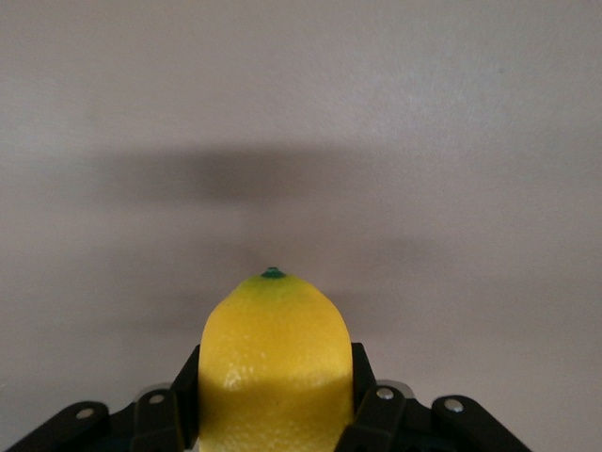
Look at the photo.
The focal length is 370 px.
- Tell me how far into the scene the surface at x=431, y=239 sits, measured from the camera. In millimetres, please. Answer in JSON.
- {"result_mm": 189}
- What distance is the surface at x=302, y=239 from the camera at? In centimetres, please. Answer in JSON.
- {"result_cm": 19.3}
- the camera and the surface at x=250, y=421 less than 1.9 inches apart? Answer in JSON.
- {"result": false}
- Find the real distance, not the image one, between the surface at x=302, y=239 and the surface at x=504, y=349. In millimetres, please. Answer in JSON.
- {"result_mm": 129}
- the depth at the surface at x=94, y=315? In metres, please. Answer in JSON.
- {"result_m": 0.212}
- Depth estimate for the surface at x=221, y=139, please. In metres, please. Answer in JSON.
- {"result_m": 0.182}
